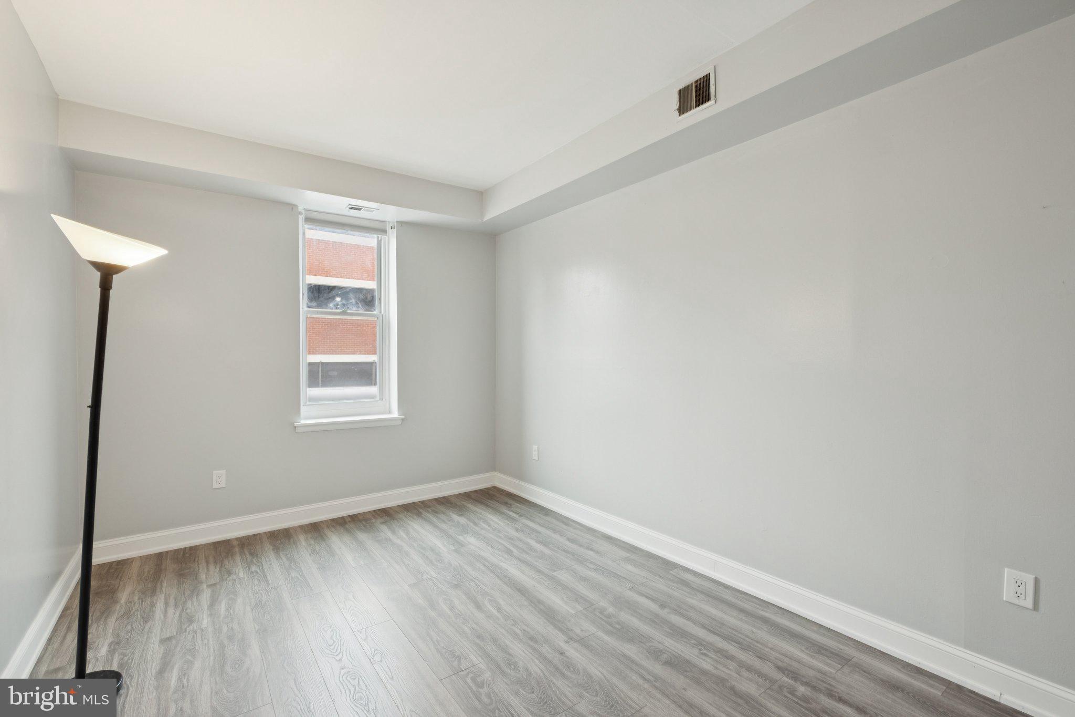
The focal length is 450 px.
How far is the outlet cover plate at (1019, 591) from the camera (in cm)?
166.8
